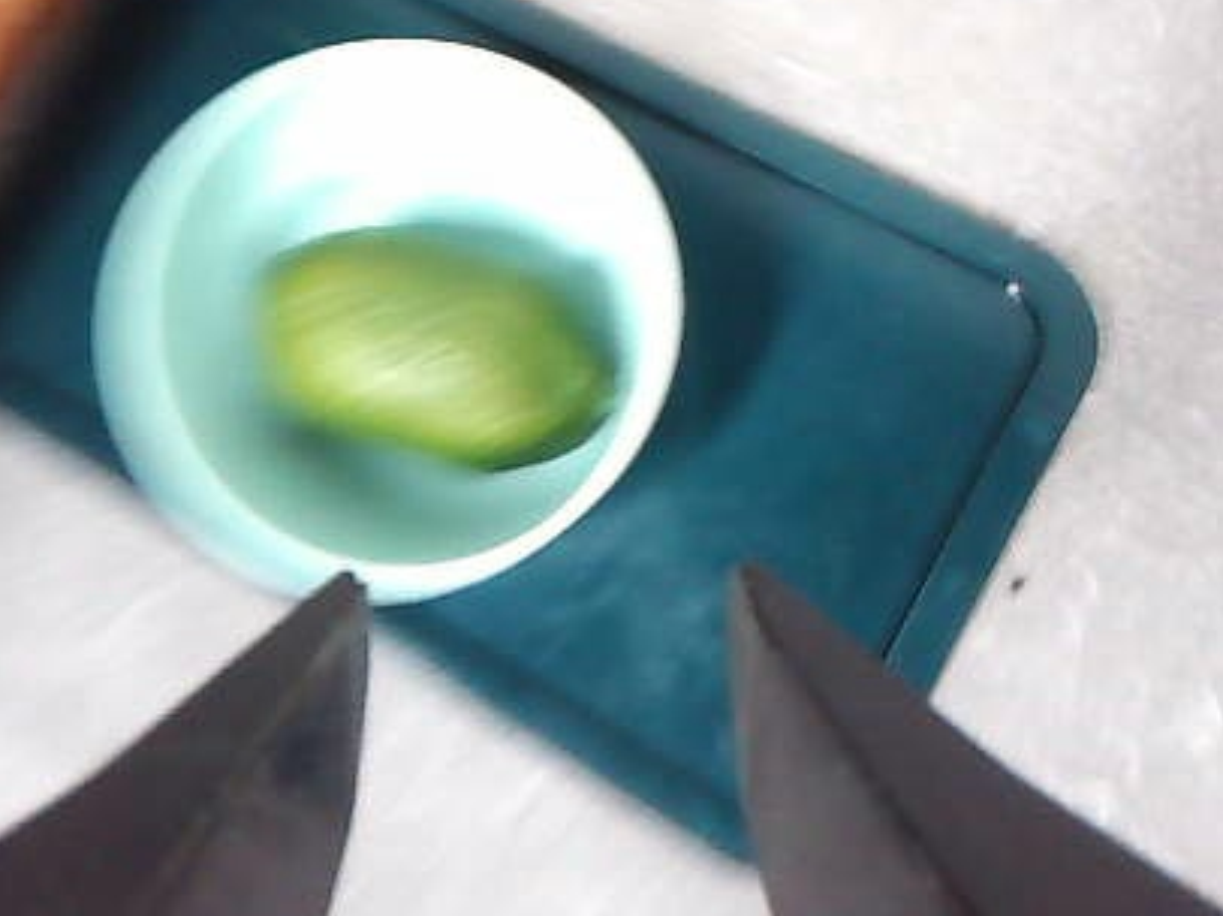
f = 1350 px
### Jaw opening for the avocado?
Roughly 4.4 centimetres.

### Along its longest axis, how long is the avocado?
Roughly 8.0 centimetres.

